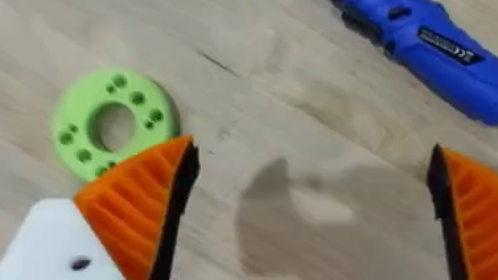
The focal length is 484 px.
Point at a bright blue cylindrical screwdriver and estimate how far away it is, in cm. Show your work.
Location: (414, 23)
Opposite edges: (403, 65), (445, 11)
Span in pixels = sqrt((445 - 403)**2 + (65 - 11)**2) = 68 px
Actual span ~ 5.0 cm
Distance from the camera = focal length * actual span / span in pixels = 484 * 5.0 / 68 = 35.6 cm
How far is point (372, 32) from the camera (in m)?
0.37
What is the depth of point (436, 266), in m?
0.37
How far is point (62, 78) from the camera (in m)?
0.38
